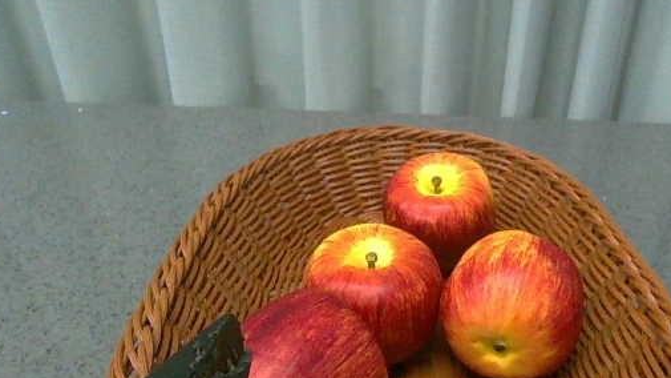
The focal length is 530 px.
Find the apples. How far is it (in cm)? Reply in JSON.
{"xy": [421, 284], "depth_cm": 25.0}
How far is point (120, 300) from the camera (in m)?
0.333
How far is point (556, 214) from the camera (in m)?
0.337
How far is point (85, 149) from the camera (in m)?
0.524
